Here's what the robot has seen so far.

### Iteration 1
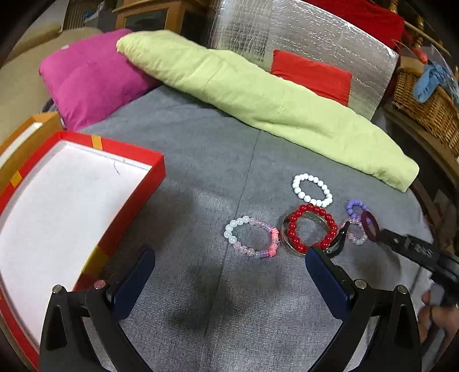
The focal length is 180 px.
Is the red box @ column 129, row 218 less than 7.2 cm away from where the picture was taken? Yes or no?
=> no
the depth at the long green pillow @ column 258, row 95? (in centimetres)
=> Approximately 29.6 cm.
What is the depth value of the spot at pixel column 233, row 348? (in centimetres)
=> The spot at pixel column 233, row 348 sits about 9.7 cm away.

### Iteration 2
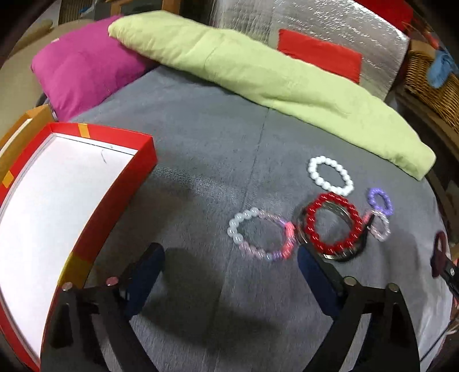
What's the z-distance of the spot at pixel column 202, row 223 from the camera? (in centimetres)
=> I'd say 13.8 cm.
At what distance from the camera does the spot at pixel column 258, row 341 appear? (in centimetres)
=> About 8.7 cm.
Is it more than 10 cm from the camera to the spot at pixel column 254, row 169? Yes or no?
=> yes
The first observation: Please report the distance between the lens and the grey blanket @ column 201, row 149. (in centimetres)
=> Roughly 25.5 cm from the viewpoint.

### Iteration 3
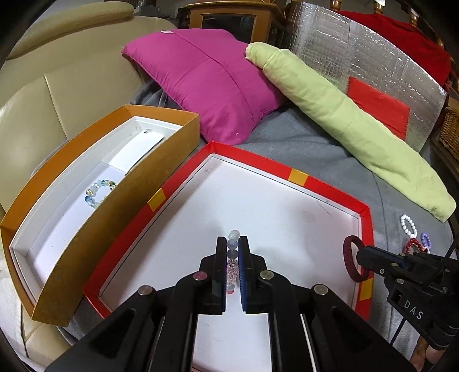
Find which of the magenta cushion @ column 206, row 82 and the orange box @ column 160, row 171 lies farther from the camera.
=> I'd go with the magenta cushion.
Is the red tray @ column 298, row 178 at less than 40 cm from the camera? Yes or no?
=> yes

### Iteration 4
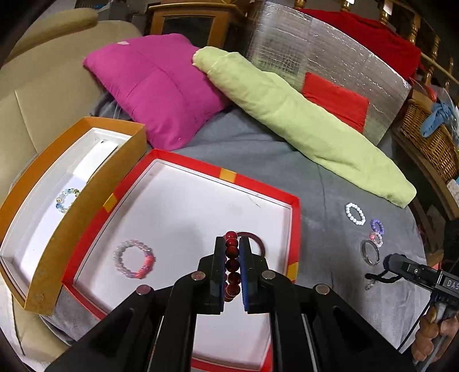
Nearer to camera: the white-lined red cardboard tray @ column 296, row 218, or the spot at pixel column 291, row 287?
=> The spot at pixel column 291, row 287 is the nearer one.
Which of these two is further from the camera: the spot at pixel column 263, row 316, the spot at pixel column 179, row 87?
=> My answer is the spot at pixel column 179, row 87.
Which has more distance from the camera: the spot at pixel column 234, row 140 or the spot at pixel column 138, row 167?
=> It's the spot at pixel column 234, row 140.
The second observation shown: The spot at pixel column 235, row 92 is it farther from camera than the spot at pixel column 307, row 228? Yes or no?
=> yes

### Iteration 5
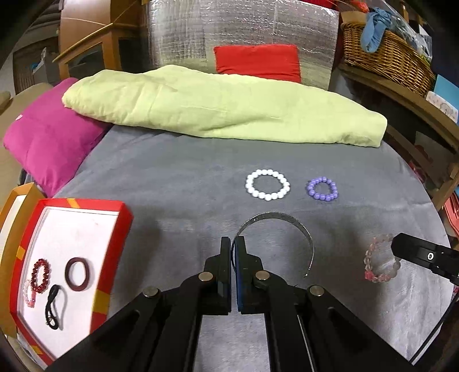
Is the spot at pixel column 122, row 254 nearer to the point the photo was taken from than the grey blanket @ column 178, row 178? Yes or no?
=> yes
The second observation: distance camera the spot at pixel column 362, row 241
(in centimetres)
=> I'd estimate 13.7 cm.
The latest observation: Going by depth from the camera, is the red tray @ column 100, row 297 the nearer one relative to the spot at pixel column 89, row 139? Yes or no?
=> yes
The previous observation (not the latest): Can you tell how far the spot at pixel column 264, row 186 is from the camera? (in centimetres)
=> That's 27.7 cm.
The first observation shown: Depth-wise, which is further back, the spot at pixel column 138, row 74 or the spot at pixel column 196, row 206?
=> The spot at pixel column 138, row 74 is further away.
